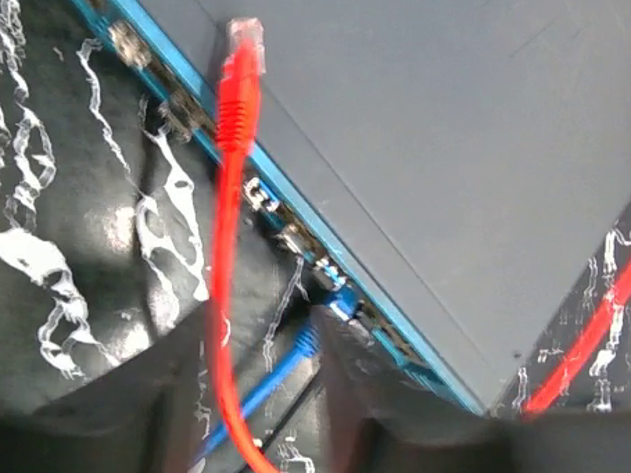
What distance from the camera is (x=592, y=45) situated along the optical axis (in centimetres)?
27.6

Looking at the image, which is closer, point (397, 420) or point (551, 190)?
point (397, 420)

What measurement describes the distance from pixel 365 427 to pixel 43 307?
16.5 cm

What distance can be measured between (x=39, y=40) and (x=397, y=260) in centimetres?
15.9

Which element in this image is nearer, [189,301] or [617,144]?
[189,301]

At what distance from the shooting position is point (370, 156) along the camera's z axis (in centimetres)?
21.3

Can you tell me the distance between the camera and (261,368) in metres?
0.242

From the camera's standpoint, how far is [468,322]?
0.244m

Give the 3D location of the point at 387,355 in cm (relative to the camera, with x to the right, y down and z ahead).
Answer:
(3.6, 6.0, 27.3)

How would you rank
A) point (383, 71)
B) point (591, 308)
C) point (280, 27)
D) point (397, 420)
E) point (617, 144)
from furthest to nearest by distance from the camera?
1. point (591, 308)
2. point (617, 144)
3. point (383, 71)
4. point (280, 27)
5. point (397, 420)

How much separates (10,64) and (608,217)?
0.933 ft

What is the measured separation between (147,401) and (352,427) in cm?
3.0

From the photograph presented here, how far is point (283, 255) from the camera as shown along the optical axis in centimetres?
24.4

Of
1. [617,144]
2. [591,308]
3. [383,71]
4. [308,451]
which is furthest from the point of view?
[591,308]

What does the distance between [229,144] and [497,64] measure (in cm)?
13.7

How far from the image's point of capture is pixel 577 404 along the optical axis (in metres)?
0.361

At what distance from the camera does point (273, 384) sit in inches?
8.98

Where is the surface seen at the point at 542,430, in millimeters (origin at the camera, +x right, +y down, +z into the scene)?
(14, 12, 35)

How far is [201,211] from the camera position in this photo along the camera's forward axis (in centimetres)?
22.3

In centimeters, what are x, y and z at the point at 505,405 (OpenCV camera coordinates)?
(11.1, 9.9, 32.3)

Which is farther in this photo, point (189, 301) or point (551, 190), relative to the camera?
point (551, 190)

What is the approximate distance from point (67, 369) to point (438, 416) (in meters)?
0.170

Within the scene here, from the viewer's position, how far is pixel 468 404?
0.815ft
